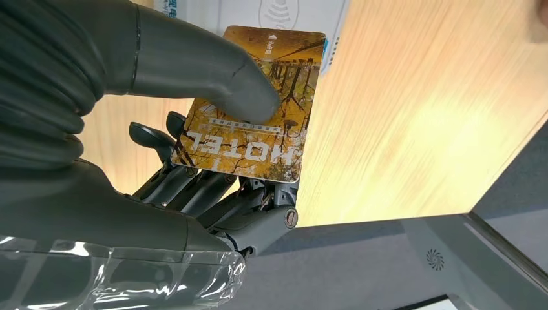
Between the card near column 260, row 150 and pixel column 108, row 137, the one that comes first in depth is the card near column 260, row 150.
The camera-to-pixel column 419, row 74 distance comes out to 0.278 metres.
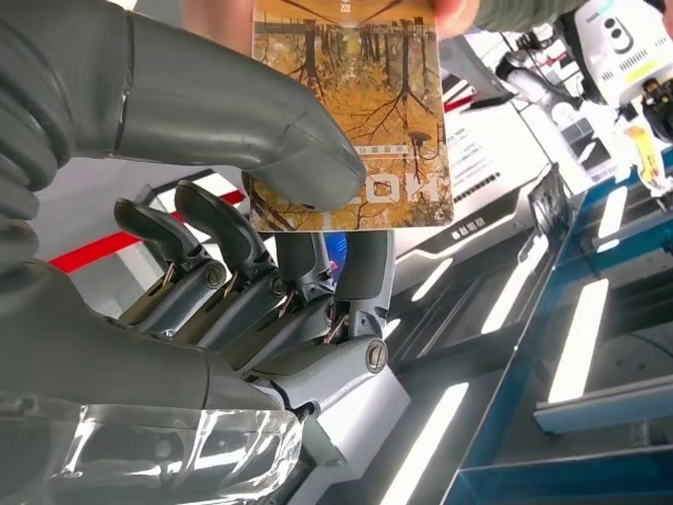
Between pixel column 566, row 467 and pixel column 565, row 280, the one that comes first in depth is pixel column 566, row 467.
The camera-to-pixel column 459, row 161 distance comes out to 6.702 metres.
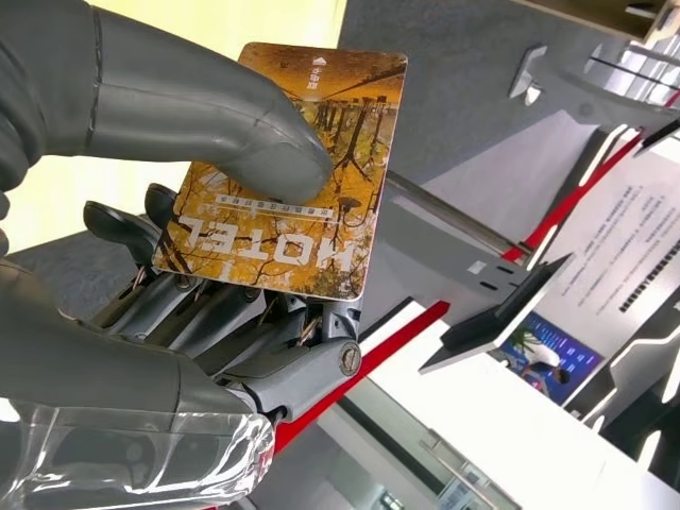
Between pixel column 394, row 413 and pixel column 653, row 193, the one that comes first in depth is pixel column 394, row 413.
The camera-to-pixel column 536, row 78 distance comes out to 3.147 metres.
